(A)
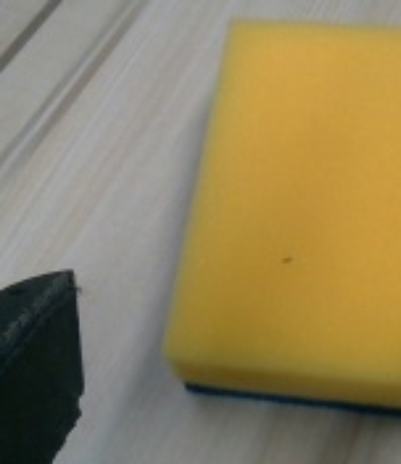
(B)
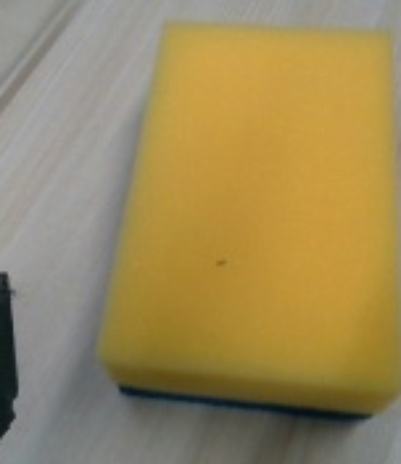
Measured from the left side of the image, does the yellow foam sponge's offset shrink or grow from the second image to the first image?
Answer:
grow
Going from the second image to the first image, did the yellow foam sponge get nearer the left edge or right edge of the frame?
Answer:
right edge
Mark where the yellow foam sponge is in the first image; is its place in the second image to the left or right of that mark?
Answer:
left
